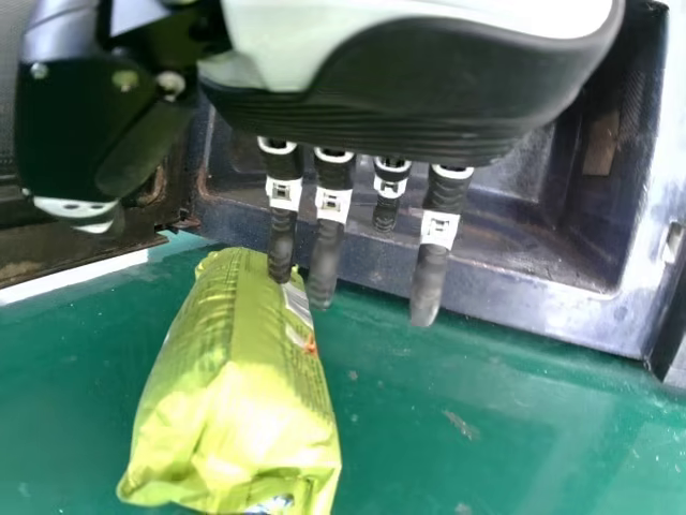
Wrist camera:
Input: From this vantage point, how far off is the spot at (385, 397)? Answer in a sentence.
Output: The distance from the camera to the spot at (385, 397) comes out to 6.6in.
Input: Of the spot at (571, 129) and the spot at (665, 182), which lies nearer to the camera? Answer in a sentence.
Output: Looking at the spot at (571, 129) and the spot at (665, 182), what sits nearer the lens is the spot at (665, 182).
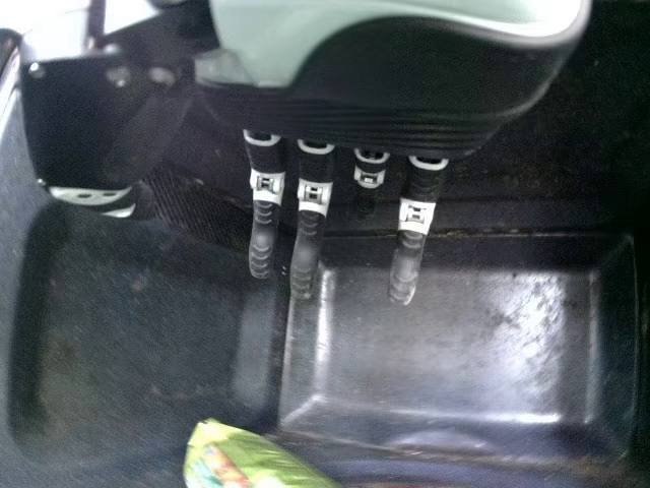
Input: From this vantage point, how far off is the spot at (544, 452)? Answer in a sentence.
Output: The distance from the camera to the spot at (544, 452) comes out to 8.7in.
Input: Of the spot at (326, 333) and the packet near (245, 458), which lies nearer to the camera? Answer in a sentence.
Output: Looking at the spot at (326, 333) and the packet near (245, 458), what sits nearer the lens is the packet near (245, 458).
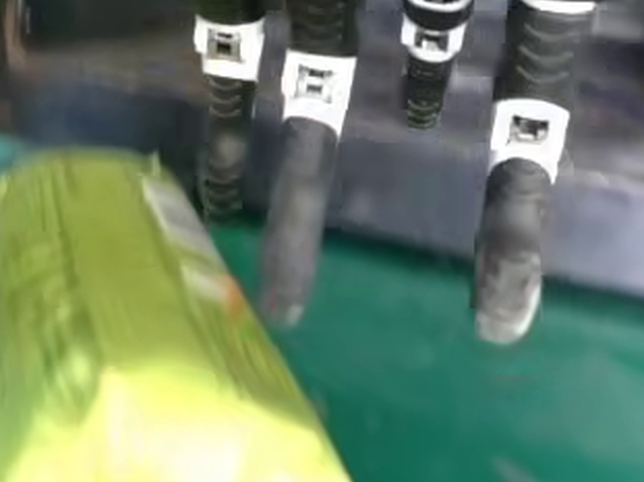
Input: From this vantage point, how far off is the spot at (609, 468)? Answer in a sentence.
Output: The distance from the camera to the spot at (609, 468) comes out to 6.6in.
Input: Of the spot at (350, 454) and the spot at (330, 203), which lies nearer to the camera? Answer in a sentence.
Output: Looking at the spot at (350, 454) and the spot at (330, 203), what sits nearer the lens is the spot at (350, 454).
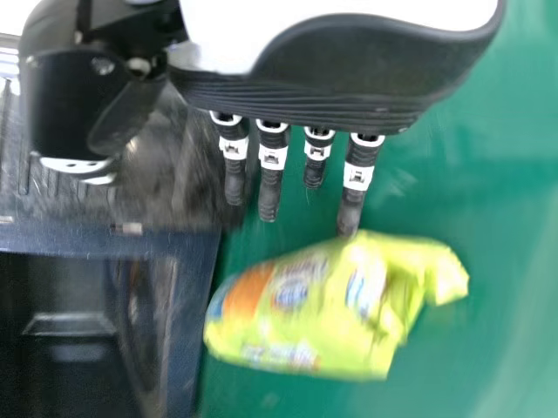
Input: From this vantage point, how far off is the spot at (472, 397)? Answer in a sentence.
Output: The distance from the camera to the spot at (472, 397) comes out to 4.0in.
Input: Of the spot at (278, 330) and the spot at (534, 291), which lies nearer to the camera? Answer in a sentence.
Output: Looking at the spot at (278, 330) and the spot at (534, 291), what sits nearer the lens is the spot at (534, 291).
